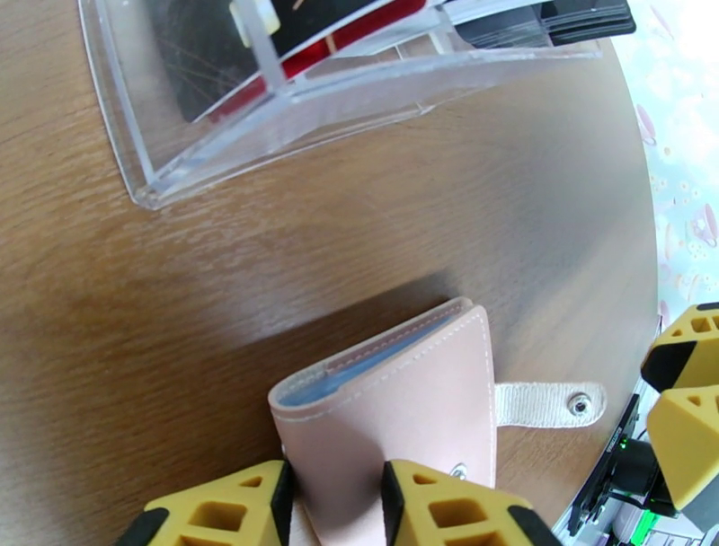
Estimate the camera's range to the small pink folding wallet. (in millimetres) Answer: Approximately 95 mm
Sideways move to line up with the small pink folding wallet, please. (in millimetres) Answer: 16 mm to the right
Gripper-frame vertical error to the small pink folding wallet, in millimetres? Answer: 15 mm up
